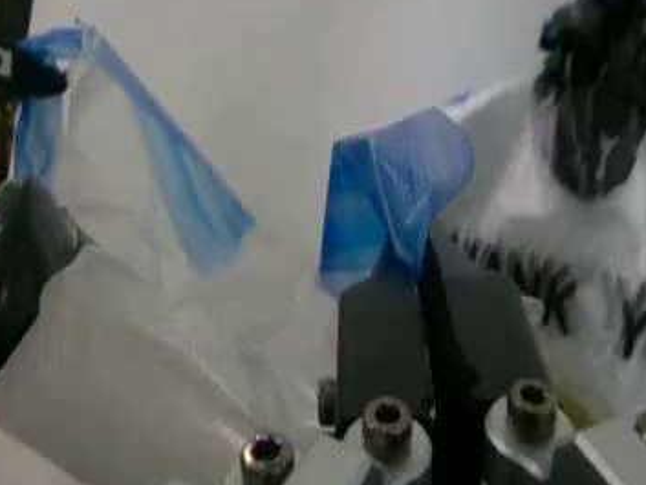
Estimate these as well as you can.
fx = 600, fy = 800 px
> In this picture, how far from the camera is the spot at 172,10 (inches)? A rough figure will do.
Roughly 28 in.
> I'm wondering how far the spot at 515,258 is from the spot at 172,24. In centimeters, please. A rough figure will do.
Roughly 46 cm.
